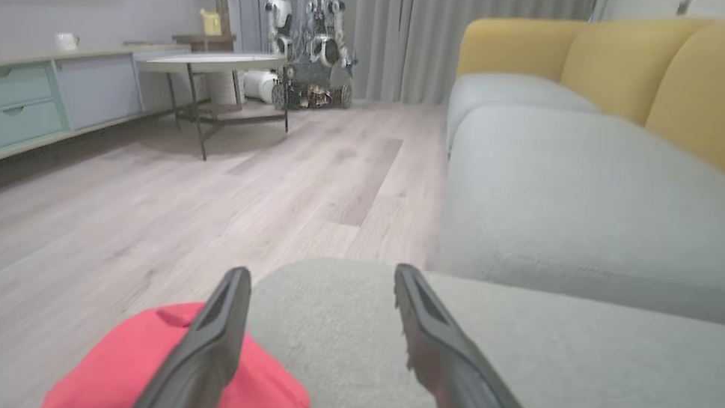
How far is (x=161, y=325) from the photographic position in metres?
0.19

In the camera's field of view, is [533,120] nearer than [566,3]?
Yes

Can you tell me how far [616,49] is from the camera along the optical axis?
168.9 cm

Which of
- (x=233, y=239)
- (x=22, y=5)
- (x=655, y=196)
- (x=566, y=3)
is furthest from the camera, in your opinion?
(x=566, y=3)

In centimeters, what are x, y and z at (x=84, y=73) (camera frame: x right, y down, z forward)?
(-136.0, -64.9, 169.6)

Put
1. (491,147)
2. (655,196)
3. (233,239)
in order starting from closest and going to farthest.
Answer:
(655,196) < (491,147) < (233,239)

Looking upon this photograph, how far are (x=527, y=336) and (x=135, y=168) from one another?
189.3 cm

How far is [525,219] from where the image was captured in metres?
0.57

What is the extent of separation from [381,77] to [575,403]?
3.61 metres

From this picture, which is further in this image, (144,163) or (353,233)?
(144,163)

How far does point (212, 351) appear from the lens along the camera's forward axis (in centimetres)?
7.0

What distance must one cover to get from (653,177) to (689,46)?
2.558 ft

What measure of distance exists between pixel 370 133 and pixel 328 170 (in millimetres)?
753

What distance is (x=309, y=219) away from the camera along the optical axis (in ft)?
4.24

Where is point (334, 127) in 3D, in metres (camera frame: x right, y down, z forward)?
(-0.200, -0.516, 2.558)

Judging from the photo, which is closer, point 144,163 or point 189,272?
point 189,272

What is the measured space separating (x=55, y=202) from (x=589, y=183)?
1730mm

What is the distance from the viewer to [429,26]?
11.118ft

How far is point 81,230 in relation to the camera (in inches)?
44.29

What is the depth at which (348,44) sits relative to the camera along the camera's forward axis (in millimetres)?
3553

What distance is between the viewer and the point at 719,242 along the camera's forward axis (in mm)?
517

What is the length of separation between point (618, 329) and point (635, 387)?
73 millimetres

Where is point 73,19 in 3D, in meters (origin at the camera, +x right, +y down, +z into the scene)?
(-1.576, -1.025, 1.895)
